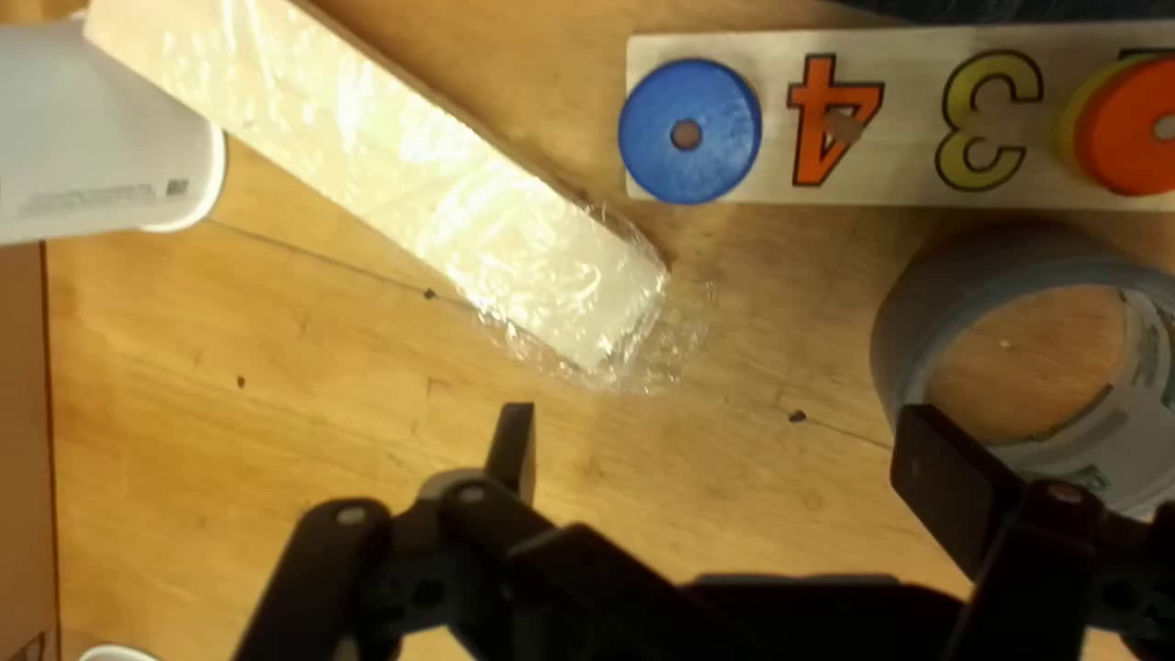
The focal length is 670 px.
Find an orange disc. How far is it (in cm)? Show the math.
Location: (1124, 139)
Edges: (1124, 71), (1124, 194)
Span in the image = 194 - 71 = 123 px
Physical span ≈ 3.2 cm
Distance from the camera = focal length · physical span / span in the image = 670 · 3.2 / 123 = 17.4 cm
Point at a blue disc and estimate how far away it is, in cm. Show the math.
Location: (695, 90)
Edges: (690, 59), (690, 204)
Span in the image = 204 - 59 = 145 px
Physical span ≈ 3.8 cm
Distance from the camera = focal length · physical span / span in the image = 670 · 3.8 / 145 = 17.6 cm
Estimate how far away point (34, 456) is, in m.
0.36
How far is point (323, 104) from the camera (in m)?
0.23
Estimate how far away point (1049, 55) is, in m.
0.20
